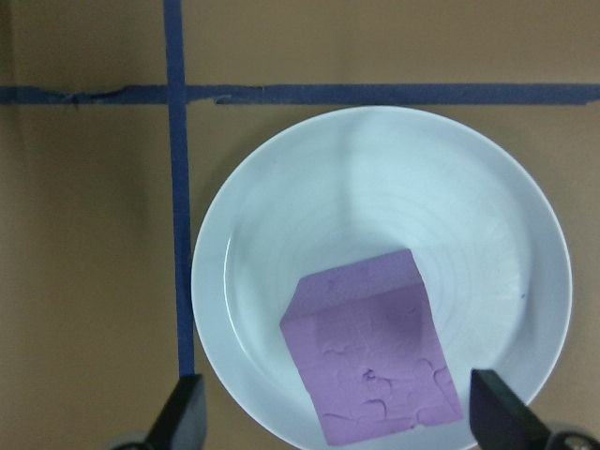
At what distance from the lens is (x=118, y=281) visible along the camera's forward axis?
9.96 inches

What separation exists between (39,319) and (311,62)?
222mm

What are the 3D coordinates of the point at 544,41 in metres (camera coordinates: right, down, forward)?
(0.111, -0.085, 0.200)

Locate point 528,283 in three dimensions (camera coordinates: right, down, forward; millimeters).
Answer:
(111, 29, 214)

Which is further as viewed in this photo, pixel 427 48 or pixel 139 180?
pixel 139 180

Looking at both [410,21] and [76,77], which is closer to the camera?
[410,21]

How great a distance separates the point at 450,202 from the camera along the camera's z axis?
0.214 meters

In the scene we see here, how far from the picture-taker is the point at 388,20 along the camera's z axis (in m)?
0.208

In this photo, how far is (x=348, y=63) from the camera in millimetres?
214

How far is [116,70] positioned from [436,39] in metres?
0.165

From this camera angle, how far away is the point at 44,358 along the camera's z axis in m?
0.270

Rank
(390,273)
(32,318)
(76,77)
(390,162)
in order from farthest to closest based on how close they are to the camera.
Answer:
1. (32,318)
2. (76,77)
3. (390,162)
4. (390,273)

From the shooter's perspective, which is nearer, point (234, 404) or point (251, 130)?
point (251, 130)

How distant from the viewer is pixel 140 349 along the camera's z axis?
259mm

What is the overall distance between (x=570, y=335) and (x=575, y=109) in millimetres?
113

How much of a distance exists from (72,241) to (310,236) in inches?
5.54

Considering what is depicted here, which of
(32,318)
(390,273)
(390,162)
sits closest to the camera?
(390,273)

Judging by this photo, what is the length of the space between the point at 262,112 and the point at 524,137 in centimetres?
12.9

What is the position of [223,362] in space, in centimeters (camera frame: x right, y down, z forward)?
(-4.4, 7.6, 23.9)

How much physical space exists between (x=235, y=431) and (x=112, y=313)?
0.102 meters

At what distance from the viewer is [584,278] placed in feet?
0.710

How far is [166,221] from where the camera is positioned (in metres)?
0.242

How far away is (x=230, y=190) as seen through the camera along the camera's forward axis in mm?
224
